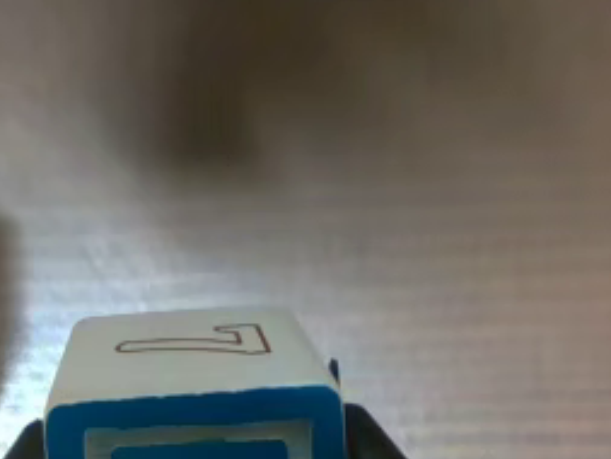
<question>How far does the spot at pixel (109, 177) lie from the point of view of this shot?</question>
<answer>15.8 cm</answer>
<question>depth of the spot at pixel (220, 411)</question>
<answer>7.9 cm</answer>
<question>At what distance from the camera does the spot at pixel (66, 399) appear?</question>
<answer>7.7 cm</answer>
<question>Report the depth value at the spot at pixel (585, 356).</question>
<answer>17.5 cm</answer>
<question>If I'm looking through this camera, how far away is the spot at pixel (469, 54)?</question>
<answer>16.4 cm</answer>
